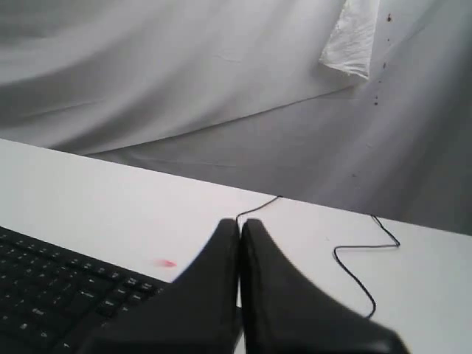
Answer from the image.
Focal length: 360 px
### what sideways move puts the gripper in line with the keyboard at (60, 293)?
18 centimetres to the left

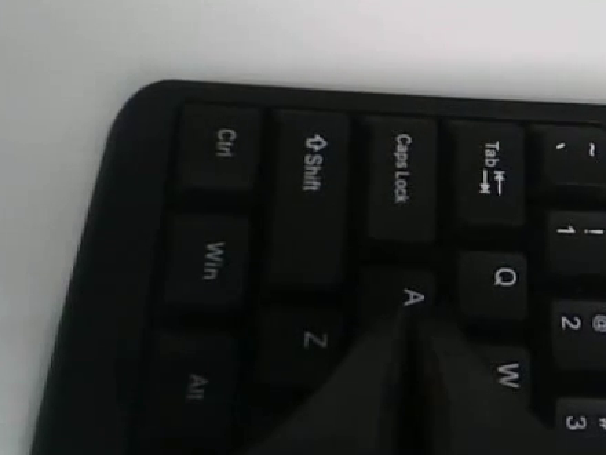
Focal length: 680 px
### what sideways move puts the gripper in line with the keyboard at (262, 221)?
3 centimetres to the left

